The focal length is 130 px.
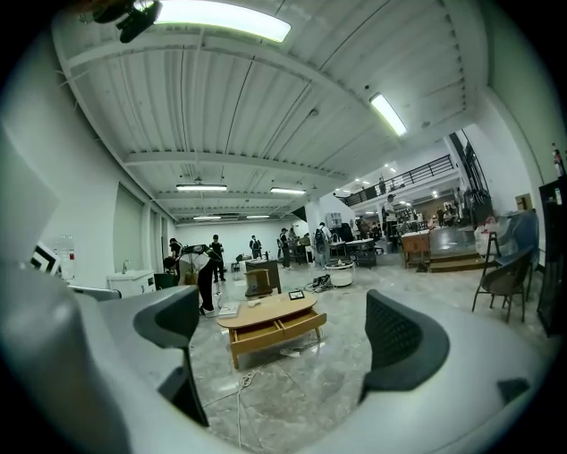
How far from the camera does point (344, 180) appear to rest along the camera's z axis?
395.5 centimetres

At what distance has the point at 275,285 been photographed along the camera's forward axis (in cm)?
258.4

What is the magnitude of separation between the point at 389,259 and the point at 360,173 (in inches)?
102.00

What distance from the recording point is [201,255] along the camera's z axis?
2072mm

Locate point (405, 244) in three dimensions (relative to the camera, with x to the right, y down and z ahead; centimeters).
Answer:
(277.2, 41.5, 248.6)

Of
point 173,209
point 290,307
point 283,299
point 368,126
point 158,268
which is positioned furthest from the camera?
point 173,209

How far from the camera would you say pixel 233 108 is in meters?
1.424

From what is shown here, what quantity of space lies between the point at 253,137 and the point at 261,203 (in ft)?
10.743

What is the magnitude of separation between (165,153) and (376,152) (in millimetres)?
4603

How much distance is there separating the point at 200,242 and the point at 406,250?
6477 mm

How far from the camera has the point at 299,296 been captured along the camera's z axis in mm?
1386

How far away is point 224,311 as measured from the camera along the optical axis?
1115 millimetres

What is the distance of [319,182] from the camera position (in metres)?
4.318

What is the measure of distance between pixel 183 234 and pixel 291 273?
4.419 meters

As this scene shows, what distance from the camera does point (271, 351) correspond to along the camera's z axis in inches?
41.74

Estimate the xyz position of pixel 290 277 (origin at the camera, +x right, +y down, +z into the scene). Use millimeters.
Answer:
(206, 1525, 4000)

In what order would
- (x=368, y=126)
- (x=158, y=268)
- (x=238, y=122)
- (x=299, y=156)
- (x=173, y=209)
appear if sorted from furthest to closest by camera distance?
(x=173, y=209)
(x=158, y=268)
(x=299, y=156)
(x=368, y=126)
(x=238, y=122)

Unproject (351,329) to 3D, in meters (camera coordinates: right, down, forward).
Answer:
(0.747, 1.135, 1.209)

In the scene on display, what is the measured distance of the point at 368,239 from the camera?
346.0cm

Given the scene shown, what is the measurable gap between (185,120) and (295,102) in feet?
5.176

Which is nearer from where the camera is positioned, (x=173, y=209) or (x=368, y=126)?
(x=368, y=126)

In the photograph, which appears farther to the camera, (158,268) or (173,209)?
(173,209)
